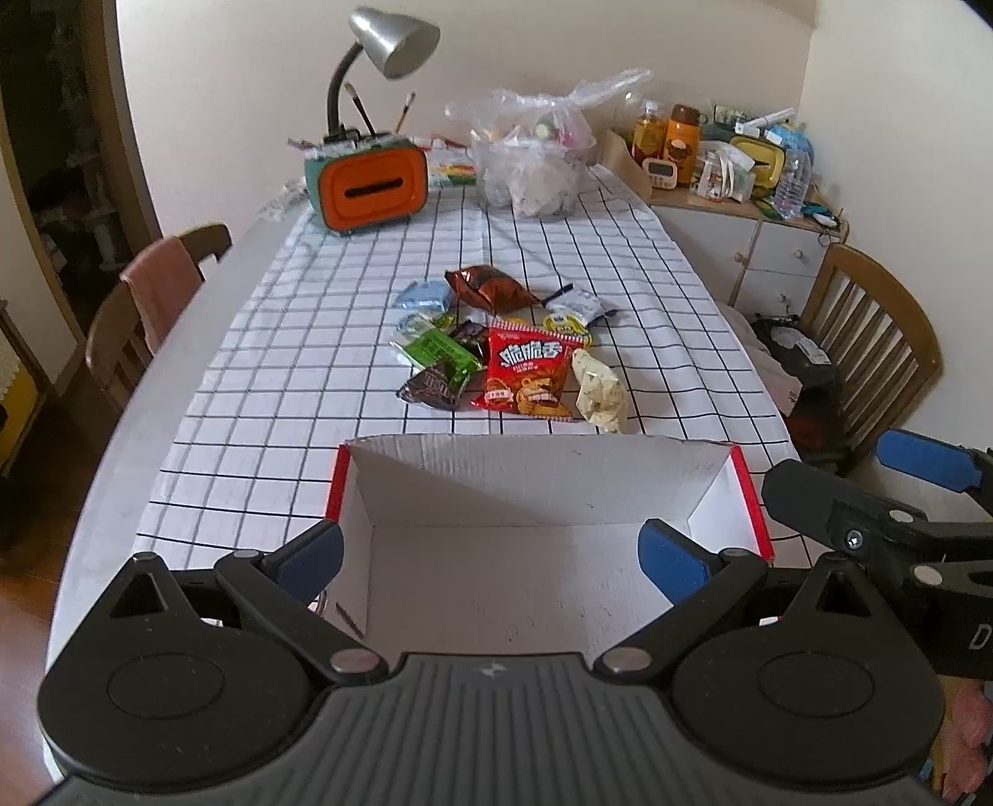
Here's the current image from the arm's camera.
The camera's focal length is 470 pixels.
Quick check: how far is the grey lamp at (x=390, y=34) from the pale yellow bag at (x=597, y=392) (centimeters)? No need to be exact. Write numbers in words.
seventy-three centimetres
Can you see whether the grey lamp or the dark packet at (x=434, y=390) is farther from the camera?
the grey lamp
What distance separates the red chip bag at (x=528, y=371) from the camera (centimeters)? No need to be exact. Write numbers in words.
forty-five centimetres
What is the true 3D distance from the orange tissue box at (x=372, y=185) to the filled plastic bag at (x=533, y=167) (centimeters)? No need to be exact. Write numbers in words.
twenty-seven centimetres
What's the distance from my viewpoint to the pale yellow bag at (x=597, y=392) (centimeters)? No need to be exact. Write numbers in words.
forty-two centimetres
